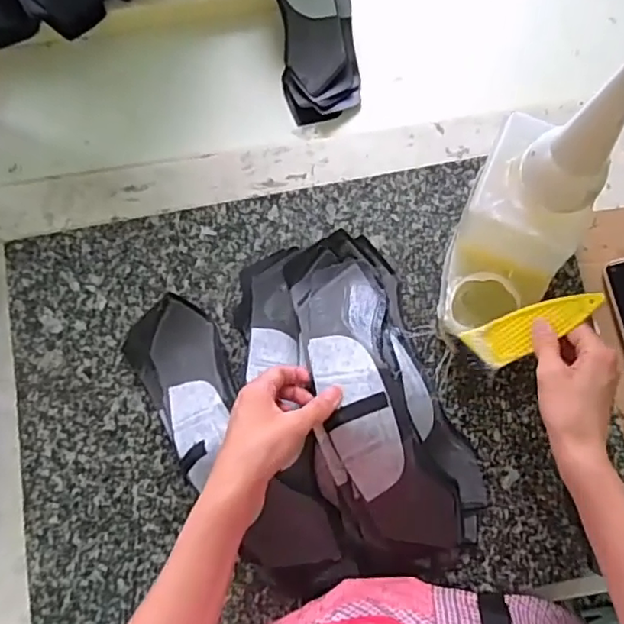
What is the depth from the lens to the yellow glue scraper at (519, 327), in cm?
52.0
